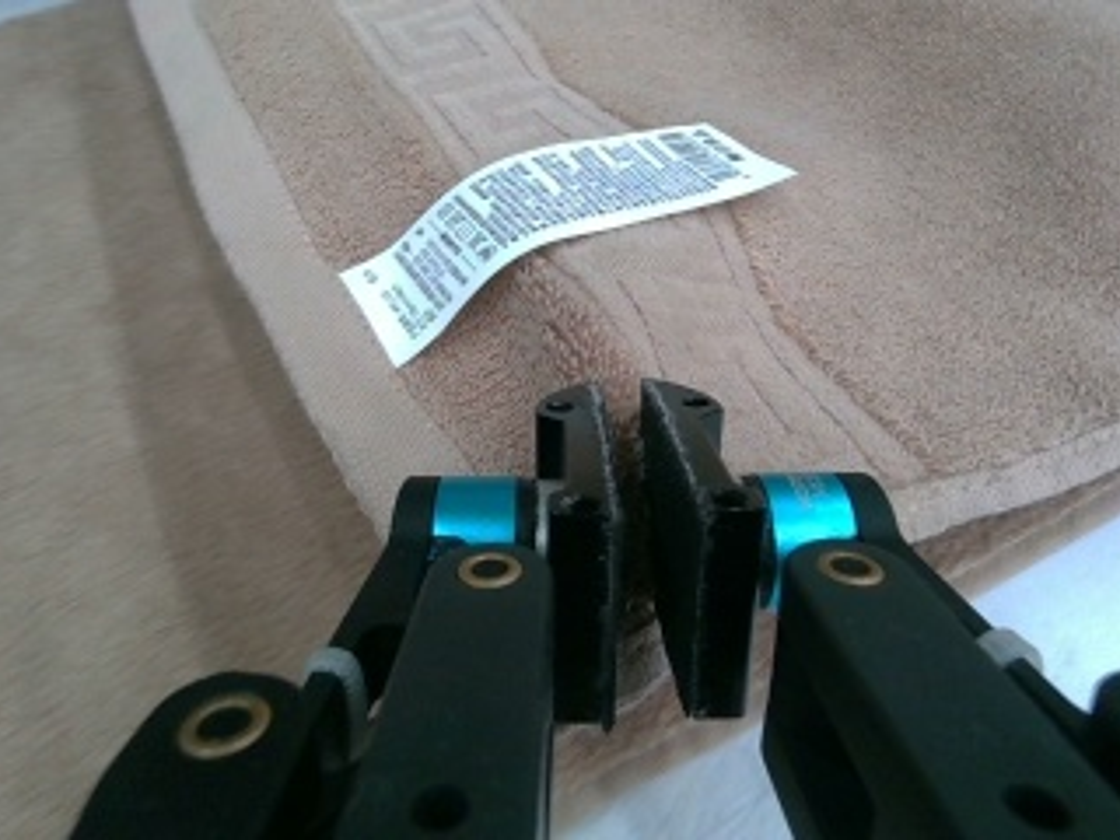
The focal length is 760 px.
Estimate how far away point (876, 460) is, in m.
0.129
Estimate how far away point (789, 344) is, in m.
0.155
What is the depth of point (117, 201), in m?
0.232
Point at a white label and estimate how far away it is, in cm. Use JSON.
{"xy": [565, 190], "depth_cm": 17.4}
